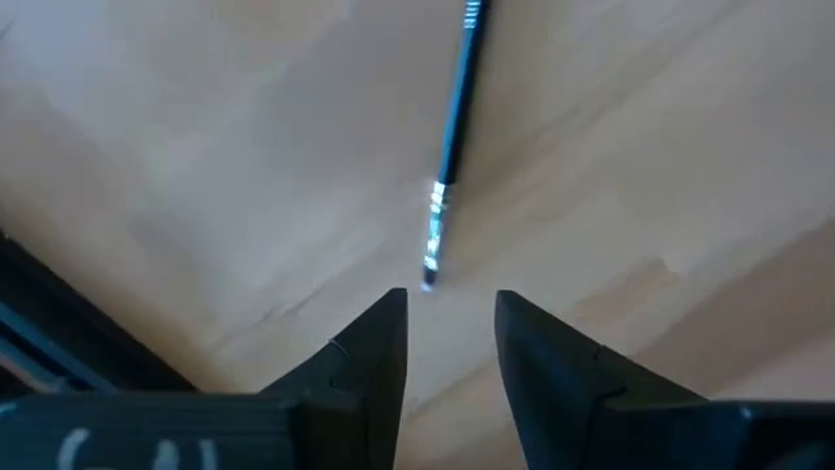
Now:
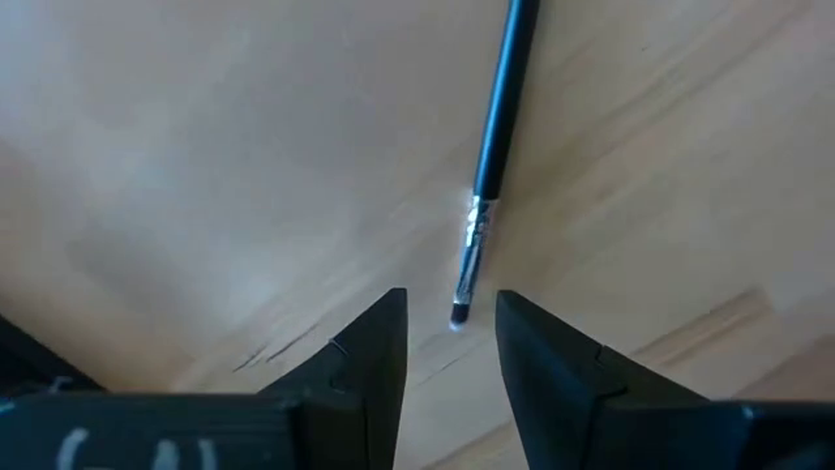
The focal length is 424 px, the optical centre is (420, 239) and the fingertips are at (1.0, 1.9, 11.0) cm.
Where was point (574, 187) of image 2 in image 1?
[515, 180]
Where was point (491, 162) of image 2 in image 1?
[450, 155]
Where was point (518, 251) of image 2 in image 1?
[473, 228]
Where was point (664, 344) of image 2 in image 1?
[588, 302]
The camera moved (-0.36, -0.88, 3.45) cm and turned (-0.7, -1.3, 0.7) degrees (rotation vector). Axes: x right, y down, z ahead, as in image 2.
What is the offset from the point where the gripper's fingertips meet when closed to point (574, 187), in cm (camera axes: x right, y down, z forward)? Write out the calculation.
In image 1: (515, 180)
Lens distortion: small
With the camera's turn undone = (515, 180) rotated by (0.7, 1.3, -0.7) degrees = (525, 173)
Parallax in x = 525 - 574 = -49 px
Pixels from centre = 525 - 420 = 105 px
Depth = (focal length · move right - pixels from centre · move ahead) / parallax = (424 · (-0.36) - 105 · 3.45) / (-49) = (-152.64 - 362.25) / (-49) = -514.89 / (-49) = 10.5 cm
Right of the camera = (x - centre x) · depth / focal length = (574 - 420) · 10.5 / 424 = 3.8 cm
Down from the camera = (y - centre y) · depth / focal length = (187 - 239) · 10.5 / 424 = -1.3 cm
Offset = (right, down, depth) - fingertips = (3.8, -1.3, 10.5) - (1.0, 1.9, 11.0) = (2.8, -3.2, -0.5) cm
If I closed now, would that point be between the fingertips? no
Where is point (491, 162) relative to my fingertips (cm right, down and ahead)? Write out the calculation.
In image 1: (450, 155)
Lens distortion: small
With the camera's turn undone = (450, 155) rotated by (0.7, 1.3, -0.7) degrees = (459, 149)
Parallax in x = 459 - 491 = -32 px
Pixels from centre = 459 - 420 = 39 px
Depth = (focal length · move right - pixels from centre · move ahead) / parallax = (424 · (-0.36) - 39 · 3.45) / (-32) = (-152.64 - 134.55) / (-32) = -287.19 / (-32) = 9.0 cm
Right of the camera = (x - centre x) · depth / focal length = (491 - 420) · 9.0 / 424 = 1.5 cm
Down from the camera = (y - centre y) · depth / focal length = (162 - 239) · 9.0 / 424 = -1.6 cm
Offset = (right, down, depth) - fingertips = (1.5, -1.6, 9.0) - (1.0, 1.9, 11.0) = (0.5, -3.5, -2.0) cm
If I closed now, would that point be between the fingertips? no
